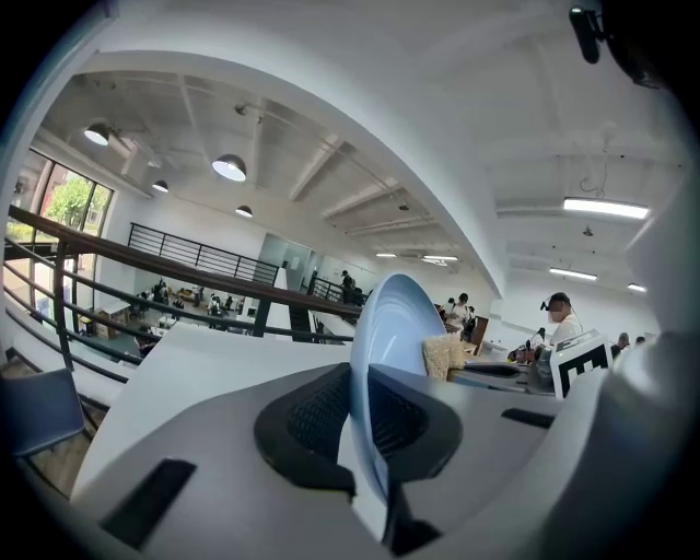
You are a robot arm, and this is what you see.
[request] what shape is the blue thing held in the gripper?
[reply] round, like a shallow dish
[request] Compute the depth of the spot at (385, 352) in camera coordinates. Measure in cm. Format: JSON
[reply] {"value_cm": 15.3}
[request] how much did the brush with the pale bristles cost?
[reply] i can't tell its price from a photo.
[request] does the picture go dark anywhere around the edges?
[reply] yes, the corners are black
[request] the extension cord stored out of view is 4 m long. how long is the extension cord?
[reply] the extension cord is 4 m long, according to the note.
